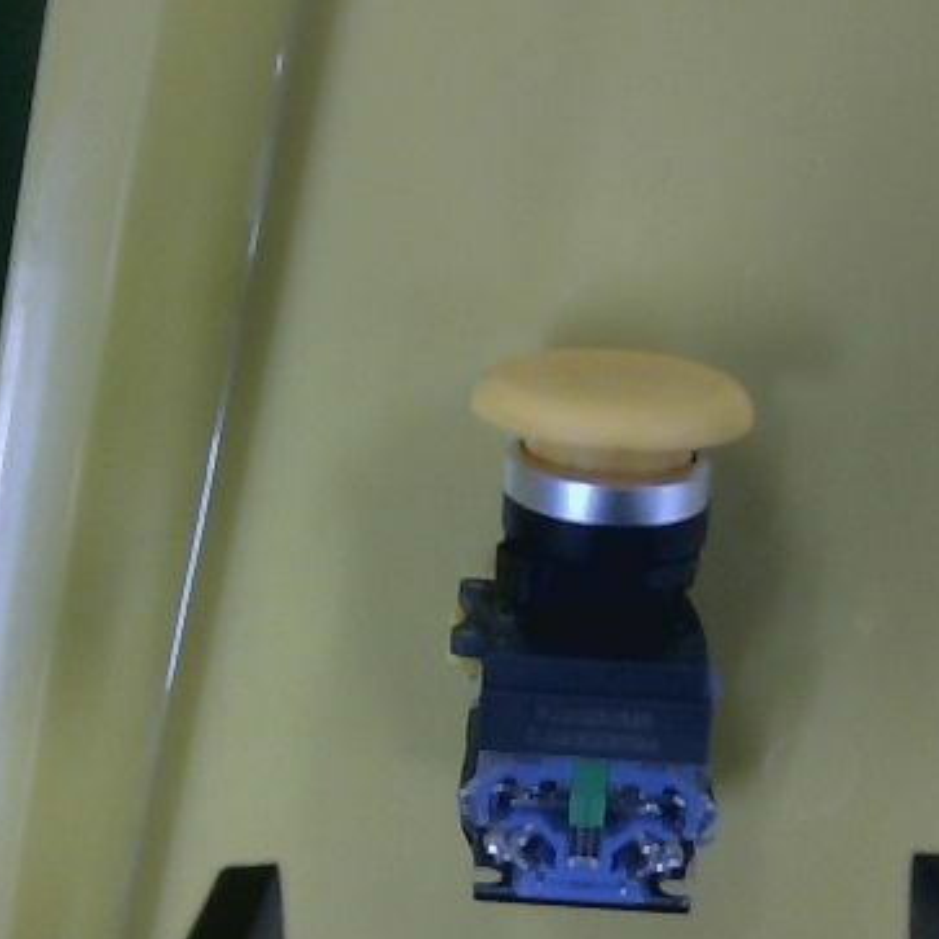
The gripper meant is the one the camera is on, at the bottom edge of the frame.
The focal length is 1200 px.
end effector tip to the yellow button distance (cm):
7
